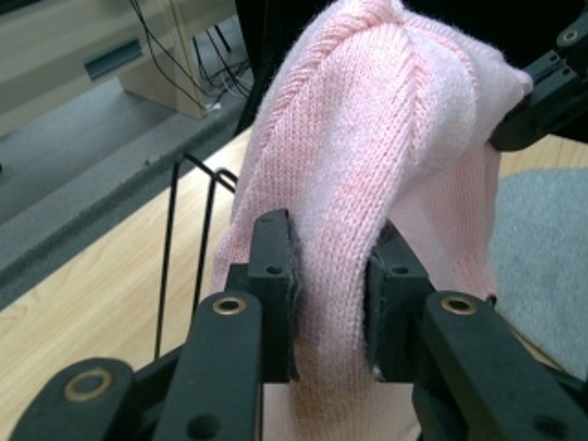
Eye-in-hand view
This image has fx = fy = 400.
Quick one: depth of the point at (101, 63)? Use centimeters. 126
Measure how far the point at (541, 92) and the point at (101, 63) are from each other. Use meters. 1.39
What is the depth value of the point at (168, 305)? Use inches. 14
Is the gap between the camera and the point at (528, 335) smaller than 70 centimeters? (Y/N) Y
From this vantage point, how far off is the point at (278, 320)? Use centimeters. 8
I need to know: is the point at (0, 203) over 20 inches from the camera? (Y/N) Y
